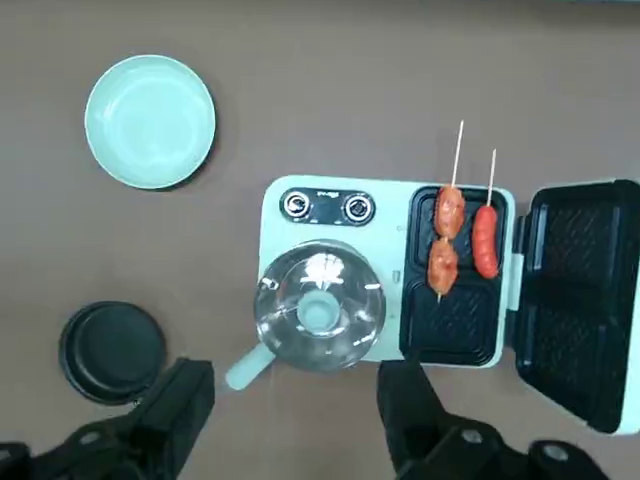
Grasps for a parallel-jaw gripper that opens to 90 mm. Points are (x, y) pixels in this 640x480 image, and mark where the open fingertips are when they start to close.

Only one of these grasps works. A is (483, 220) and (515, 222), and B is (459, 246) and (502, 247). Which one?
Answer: B

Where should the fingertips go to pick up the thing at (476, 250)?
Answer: [[464, 239], [498, 240]]

